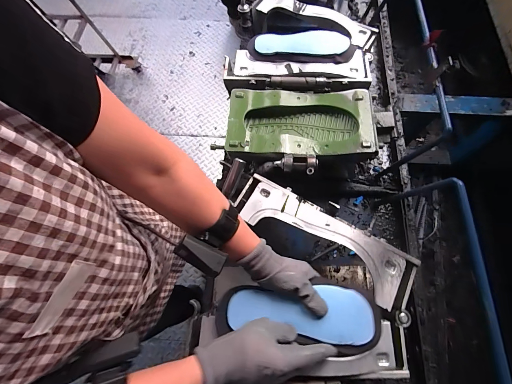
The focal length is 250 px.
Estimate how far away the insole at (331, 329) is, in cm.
42.3
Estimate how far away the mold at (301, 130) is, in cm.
59.1
